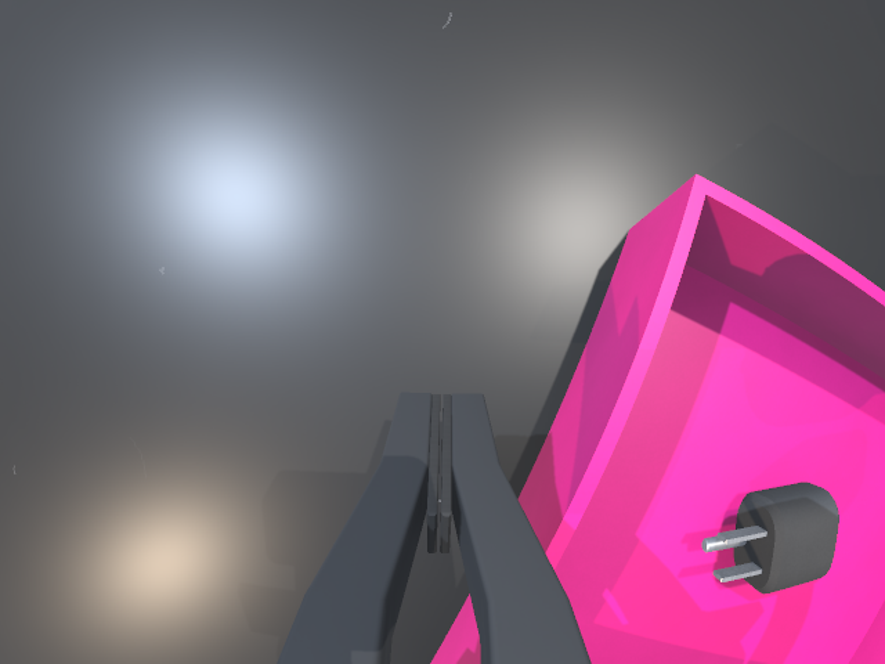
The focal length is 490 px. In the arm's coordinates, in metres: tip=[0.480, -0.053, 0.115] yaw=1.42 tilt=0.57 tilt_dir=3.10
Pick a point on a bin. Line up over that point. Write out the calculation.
Bin: pixel (758, 415)
Spot straight below the gripper: (449, 400)
Gap right in the picture: about 0.105 m
Gap up in the picture: about -0.005 m
Picture right, in the arm's axes = (cos(yaw), sin(yaw)) = (cos(1.42), sin(1.42)) = (0.150, 0.989)
Picture up, in the arm's axes = (-sin(yaw), cos(yaw)) = (-0.989, 0.150)
Move = gap right * picture right + gap up * picture up = 0.105 * (0.150, 0.989) + (-0.005) * (-0.989, 0.150) = (0.021, 0.103) m
Target = tip + move = (0.480, -0.053) + (0.021, 0.103) = (0.501, 0.050) m
Distance to move = sqrt(0.021^2 + 0.103^2) = 0.105 m
Lined up to begin with (within 0.02 m)? 0.105 >= 0.02, so no
